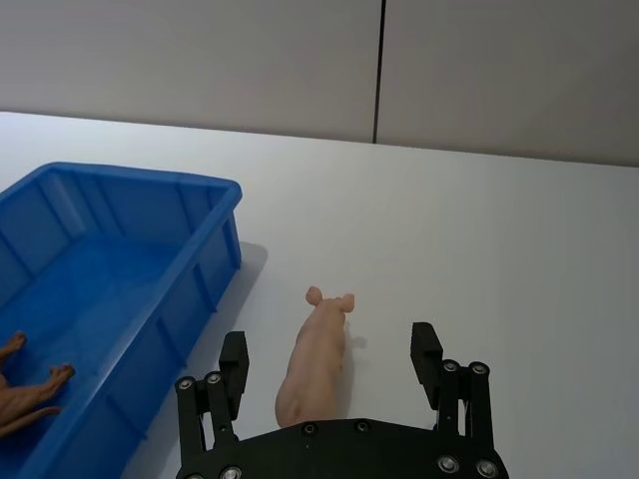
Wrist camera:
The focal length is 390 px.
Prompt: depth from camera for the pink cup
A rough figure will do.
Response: This image doesn't seem to have a pink cup in it.

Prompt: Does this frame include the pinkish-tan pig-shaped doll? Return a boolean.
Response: true

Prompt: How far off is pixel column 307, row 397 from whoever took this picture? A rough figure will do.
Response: approximately 190 mm

